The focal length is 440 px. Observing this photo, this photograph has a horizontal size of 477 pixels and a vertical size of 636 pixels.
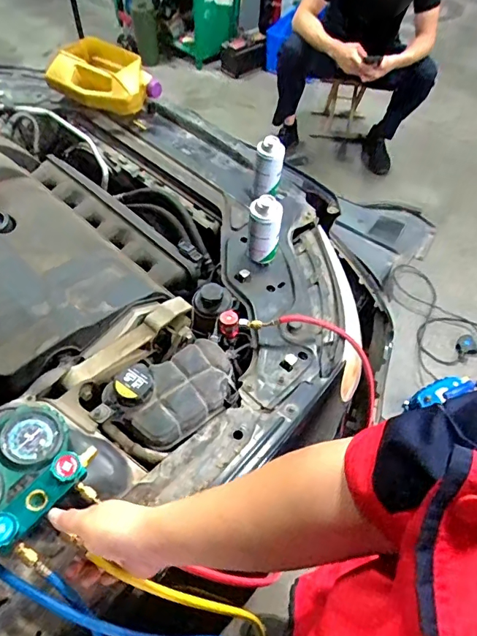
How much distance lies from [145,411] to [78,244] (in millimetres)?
394

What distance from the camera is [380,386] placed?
1.13 metres

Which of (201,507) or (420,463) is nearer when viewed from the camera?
(420,463)

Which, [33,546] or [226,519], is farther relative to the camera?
[33,546]

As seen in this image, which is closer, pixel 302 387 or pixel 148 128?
pixel 302 387

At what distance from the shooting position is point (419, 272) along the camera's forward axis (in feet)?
6.21

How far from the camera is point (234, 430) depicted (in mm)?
690

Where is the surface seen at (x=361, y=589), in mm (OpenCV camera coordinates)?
(101, 223, 355)

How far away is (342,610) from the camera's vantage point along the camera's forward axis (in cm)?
34.7

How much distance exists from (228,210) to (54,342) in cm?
56.3

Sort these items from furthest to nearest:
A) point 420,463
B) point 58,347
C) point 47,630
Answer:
point 58,347 > point 47,630 > point 420,463

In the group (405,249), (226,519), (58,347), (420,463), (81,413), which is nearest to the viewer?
(420,463)

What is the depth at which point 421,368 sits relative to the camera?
1661 millimetres

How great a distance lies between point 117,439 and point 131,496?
103mm

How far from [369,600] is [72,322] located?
22.19 inches

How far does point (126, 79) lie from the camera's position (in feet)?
4.60

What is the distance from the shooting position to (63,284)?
0.77m

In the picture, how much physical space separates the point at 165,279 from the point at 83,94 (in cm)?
69.6

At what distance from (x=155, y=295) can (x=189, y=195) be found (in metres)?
0.42

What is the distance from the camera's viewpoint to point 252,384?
0.76m

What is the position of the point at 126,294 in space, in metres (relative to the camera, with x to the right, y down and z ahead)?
(-0.193, -0.039, 0.760)

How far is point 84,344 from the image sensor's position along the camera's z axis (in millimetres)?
728

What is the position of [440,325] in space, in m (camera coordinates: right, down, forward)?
(0.779, 0.031, 1.711)
